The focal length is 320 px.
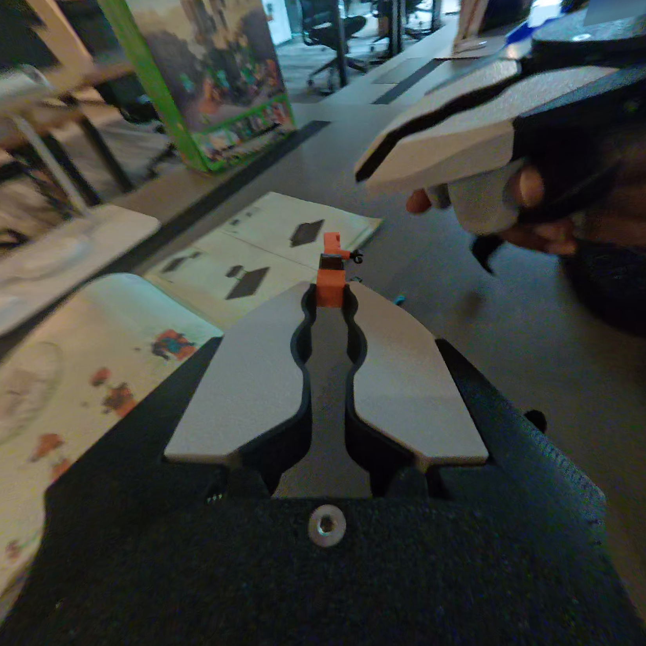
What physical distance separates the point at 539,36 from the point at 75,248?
0.487 meters

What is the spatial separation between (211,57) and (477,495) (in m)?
0.583

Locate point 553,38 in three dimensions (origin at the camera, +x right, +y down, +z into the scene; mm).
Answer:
(102, -126, 130)

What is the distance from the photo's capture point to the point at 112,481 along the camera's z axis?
61 millimetres

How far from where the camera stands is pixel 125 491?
0.059m

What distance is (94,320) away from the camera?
0.277 m

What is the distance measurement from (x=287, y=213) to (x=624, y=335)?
0.338m

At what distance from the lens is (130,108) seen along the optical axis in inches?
78.94

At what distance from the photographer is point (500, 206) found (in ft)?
0.460

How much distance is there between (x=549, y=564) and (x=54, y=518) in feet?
0.266

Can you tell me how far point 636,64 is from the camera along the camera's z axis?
0.331 ft

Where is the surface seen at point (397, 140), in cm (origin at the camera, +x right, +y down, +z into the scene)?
(3.3, -8.1, 13.4)

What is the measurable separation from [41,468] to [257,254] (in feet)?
0.780

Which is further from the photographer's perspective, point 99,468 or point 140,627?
point 99,468

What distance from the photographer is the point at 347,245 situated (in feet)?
1.062

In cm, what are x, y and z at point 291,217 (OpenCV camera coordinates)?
(-3.7, -13.0, 37.8)

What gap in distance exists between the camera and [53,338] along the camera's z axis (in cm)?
28.0

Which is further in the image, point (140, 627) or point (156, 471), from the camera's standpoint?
point (156, 471)

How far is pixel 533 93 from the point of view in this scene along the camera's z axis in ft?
0.367

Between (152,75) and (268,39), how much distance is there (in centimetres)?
18.5
